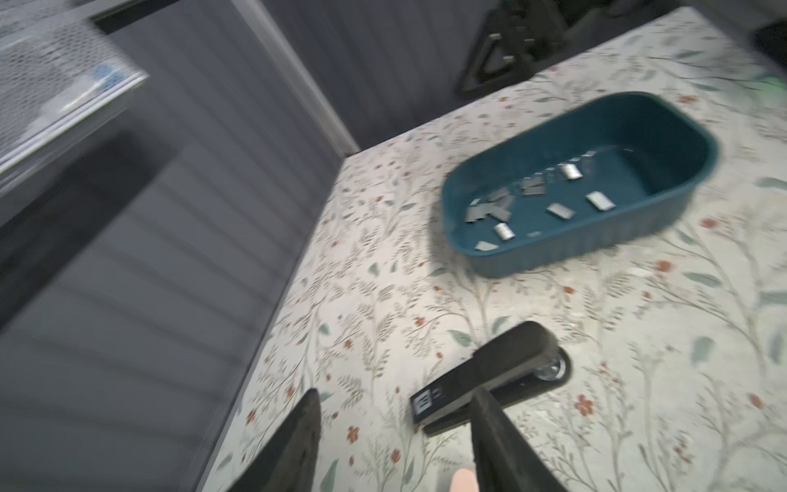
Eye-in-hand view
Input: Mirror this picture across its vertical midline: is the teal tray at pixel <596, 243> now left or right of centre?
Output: left
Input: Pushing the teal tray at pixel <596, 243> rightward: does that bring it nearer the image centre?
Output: no
